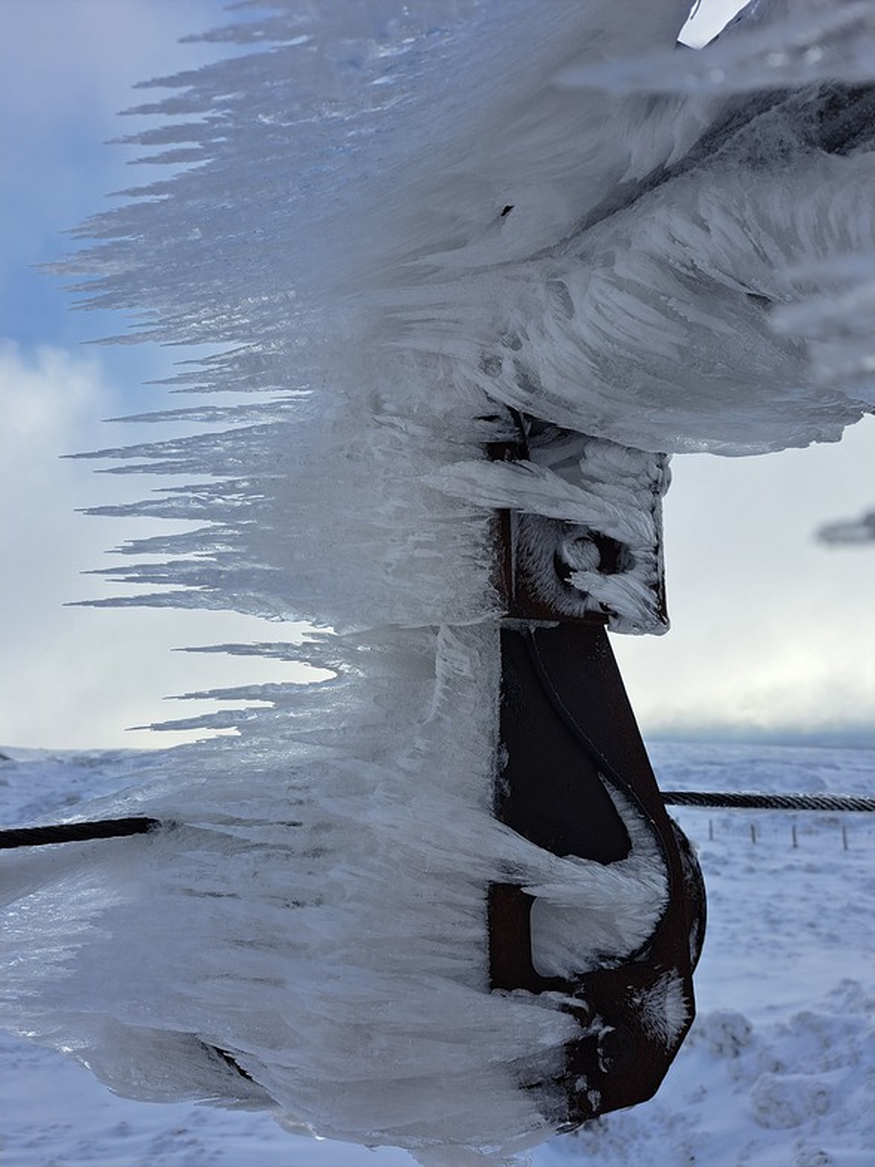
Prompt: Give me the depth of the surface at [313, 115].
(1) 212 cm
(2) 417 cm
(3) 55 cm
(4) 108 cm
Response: (4)

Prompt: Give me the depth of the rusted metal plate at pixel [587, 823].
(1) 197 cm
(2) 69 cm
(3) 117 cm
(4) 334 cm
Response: (3)

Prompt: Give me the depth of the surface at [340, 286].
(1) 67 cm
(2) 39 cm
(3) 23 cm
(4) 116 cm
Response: (4)

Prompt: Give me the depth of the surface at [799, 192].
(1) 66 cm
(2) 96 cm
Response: (2)

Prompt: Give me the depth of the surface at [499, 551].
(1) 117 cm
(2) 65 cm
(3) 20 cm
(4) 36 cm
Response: (1)

